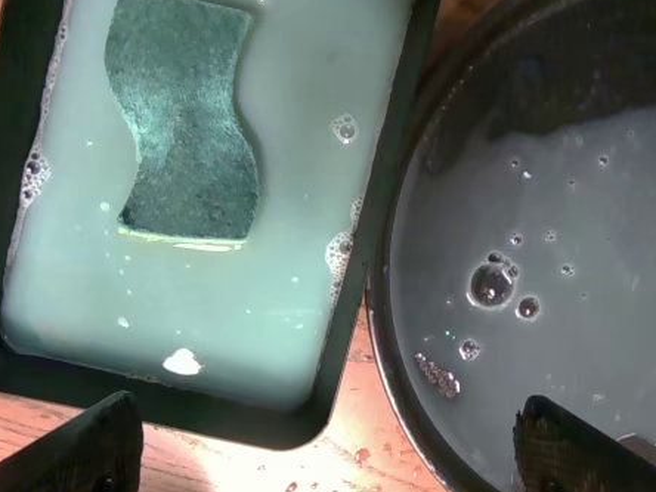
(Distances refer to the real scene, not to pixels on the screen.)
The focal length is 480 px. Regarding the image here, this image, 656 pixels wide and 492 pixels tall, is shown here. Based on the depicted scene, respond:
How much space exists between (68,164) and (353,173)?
0.150m

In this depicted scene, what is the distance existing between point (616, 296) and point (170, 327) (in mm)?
260

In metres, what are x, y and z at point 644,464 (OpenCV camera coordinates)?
(0.044, 0.031, 0.066)

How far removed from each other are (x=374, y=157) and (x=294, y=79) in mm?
60

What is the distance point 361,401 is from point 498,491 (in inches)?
4.04

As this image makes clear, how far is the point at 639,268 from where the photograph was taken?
0.284 meters

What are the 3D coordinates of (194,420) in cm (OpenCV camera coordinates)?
(-6.9, 9.0, 24.6)

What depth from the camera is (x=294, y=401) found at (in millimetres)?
271

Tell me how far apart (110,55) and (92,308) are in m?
0.130

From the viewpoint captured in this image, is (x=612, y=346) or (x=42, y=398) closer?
(x=42, y=398)

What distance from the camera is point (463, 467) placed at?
0.921ft

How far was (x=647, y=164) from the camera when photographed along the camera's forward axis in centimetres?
27.9

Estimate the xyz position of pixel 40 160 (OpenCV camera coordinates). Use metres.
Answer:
(-0.150, -0.045, 0.249)

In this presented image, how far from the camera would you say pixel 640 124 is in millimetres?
276

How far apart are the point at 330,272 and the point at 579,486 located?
198 millimetres

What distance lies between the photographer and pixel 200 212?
23.4 cm

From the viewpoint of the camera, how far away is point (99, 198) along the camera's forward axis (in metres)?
0.253

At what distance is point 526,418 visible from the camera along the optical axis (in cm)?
9.4

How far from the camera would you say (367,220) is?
261mm

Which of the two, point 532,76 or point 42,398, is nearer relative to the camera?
point 42,398

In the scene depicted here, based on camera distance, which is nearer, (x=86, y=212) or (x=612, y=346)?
(x=86, y=212)
